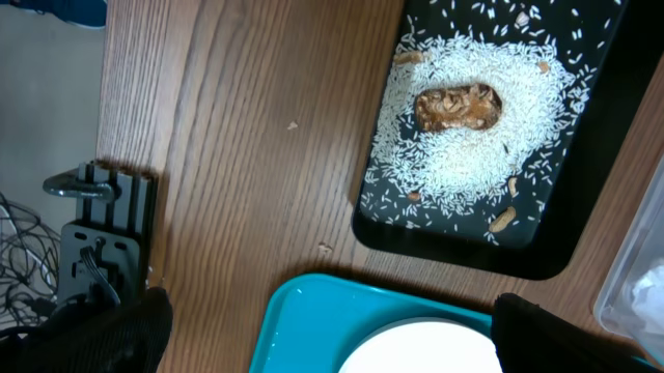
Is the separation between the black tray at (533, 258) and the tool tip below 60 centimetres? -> yes
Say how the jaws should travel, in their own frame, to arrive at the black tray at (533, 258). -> right: 18.4 centimetres, then down: 12.0 centimetres, then forward: 17.5 centimetres
